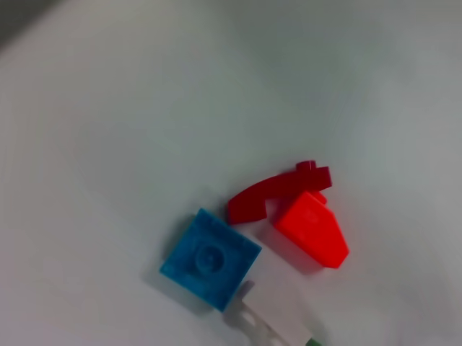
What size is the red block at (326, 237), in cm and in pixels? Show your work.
Physical size ≈ 3.1 cm
Opposite edges: (290, 208), (347, 254)
Apparent size = √((347 − 290)² + (254 − 208)²) = 73 px
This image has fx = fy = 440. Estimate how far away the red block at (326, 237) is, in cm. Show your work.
Distance = focal length × physical size ÷ apparent size = 440 × 3.1 ÷ 73 = 18.7 cm
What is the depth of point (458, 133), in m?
0.22
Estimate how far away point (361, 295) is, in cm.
19.7
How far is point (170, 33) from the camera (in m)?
0.21
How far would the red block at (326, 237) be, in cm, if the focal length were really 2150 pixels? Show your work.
Distance = focal length × physical size ÷ apparent size = 2150 × 3.1 ÷ 73 = 91.3 cm
